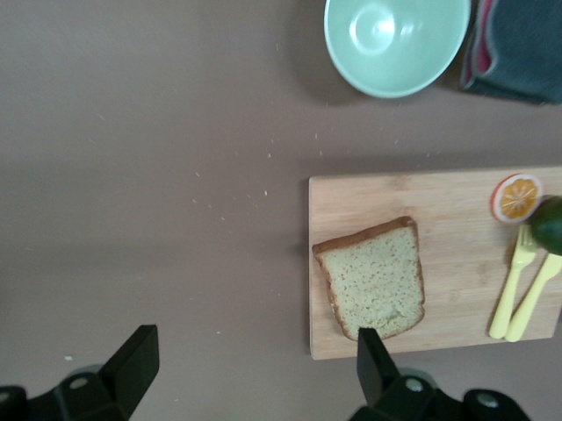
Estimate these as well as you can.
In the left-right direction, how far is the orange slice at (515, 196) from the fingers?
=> Right: 10.7 in.
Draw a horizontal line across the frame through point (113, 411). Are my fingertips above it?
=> Yes.
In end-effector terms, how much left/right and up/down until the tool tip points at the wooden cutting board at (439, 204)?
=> Right: 7.3 in, up: 1.7 in.
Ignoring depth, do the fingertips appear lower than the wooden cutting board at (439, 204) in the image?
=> Yes.
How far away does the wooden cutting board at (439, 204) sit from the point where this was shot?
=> 14.8 in.
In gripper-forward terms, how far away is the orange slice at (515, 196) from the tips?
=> 8.5 in.
